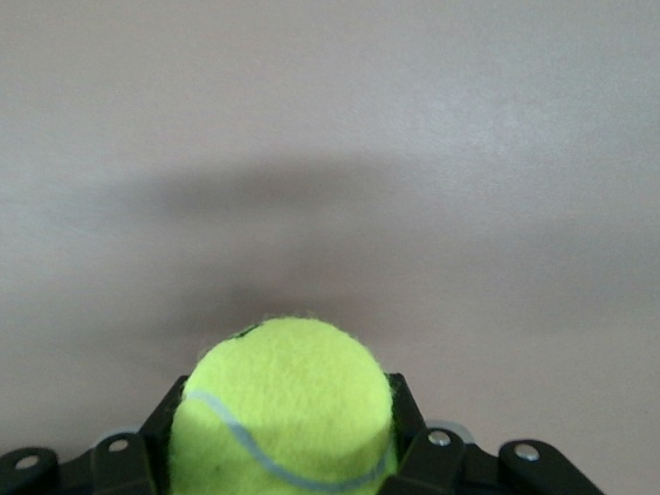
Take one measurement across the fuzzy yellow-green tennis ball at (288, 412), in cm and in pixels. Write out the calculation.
Real size ≈ 5.8 cm
Edges: (176, 412), (391, 412)
Size in the image = 391 - 176 = 215 px
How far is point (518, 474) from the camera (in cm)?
9.7
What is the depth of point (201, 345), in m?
0.307
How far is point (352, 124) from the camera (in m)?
0.277
